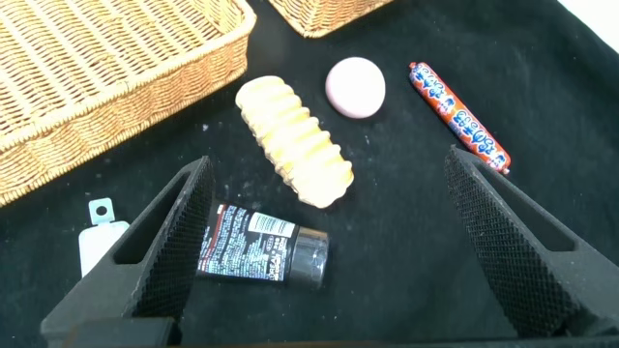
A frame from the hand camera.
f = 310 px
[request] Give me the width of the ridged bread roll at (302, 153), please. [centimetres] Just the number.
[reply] 6.1
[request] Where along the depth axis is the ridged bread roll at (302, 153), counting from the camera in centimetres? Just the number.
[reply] 28.9
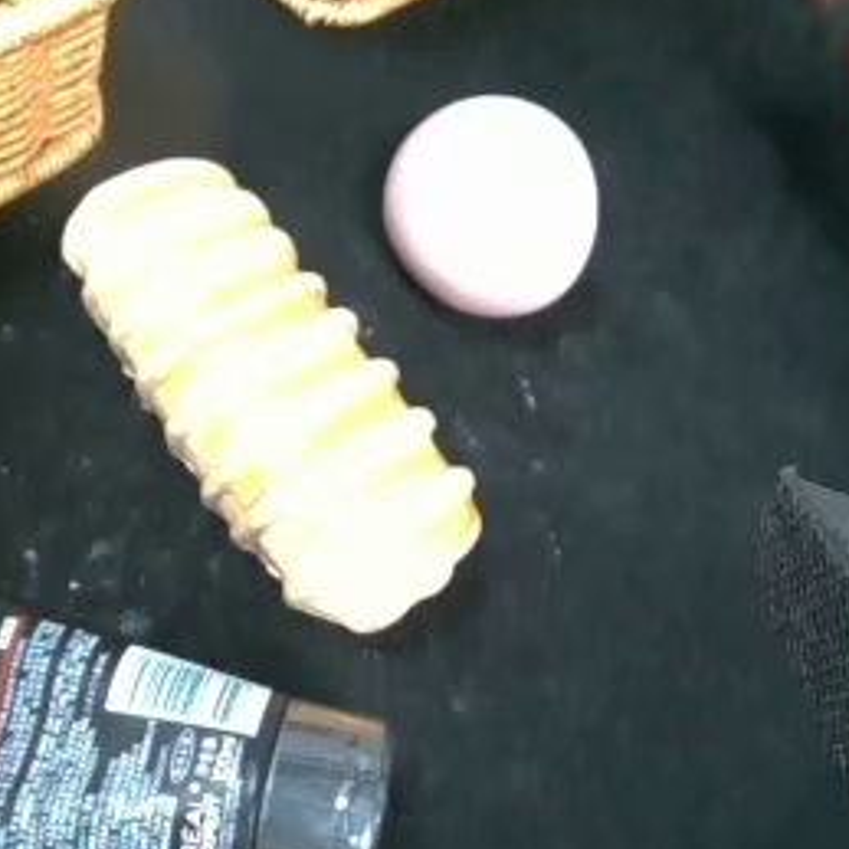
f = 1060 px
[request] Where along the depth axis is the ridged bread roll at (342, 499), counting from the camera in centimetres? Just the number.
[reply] 27.2
